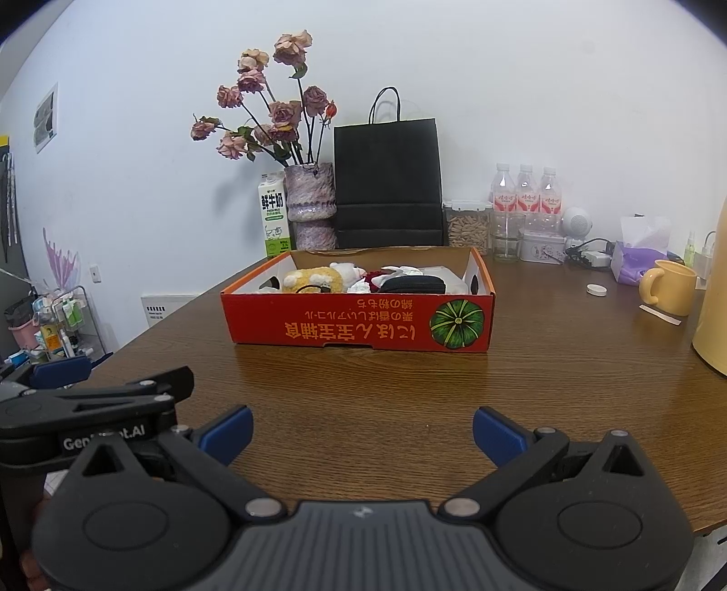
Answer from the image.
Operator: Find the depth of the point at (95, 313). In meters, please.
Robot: It's 1.434 m away.
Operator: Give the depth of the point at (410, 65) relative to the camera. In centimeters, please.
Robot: Estimated at 67.5 cm.
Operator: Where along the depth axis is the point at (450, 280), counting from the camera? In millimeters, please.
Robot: Looks like 487 mm.
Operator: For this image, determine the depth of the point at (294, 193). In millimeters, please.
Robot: That's 797 mm.
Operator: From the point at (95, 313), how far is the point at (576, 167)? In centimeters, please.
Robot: Straight line: 220.4 cm.
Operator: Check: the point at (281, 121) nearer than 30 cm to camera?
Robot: Nope
